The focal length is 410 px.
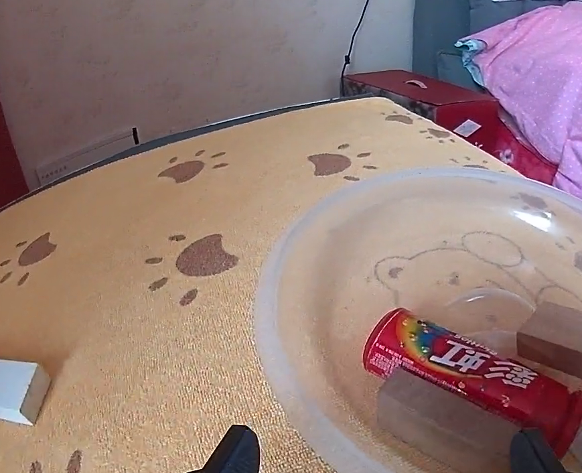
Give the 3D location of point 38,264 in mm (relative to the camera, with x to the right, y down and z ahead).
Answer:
(-203, 10, 285)

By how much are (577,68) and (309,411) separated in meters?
1.229

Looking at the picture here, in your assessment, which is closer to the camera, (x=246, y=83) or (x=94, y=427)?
(x=94, y=427)

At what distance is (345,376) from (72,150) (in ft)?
4.945

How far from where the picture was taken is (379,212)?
0.253 metres

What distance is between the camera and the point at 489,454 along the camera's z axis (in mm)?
112

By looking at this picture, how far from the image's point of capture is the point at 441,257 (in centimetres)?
23.6

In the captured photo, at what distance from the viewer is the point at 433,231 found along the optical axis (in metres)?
0.256

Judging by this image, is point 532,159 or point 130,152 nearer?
point 130,152

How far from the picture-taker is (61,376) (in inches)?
7.63

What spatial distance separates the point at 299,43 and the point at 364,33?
0.260 m

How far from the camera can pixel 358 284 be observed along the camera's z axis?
223 mm

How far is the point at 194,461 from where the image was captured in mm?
149

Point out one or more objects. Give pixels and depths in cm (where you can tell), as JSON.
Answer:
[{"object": "dark wood block", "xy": [439, 427], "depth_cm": 12.3}, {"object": "red tube", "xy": [475, 380], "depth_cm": 13.3}, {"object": "clear bowl", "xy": [315, 243]}]

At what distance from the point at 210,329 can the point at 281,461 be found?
0.270 ft

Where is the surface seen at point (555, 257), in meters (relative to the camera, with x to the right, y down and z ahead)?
(0.169, 0.007, 0.227)

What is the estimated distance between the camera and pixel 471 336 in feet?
0.604

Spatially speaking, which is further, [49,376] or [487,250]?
[487,250]
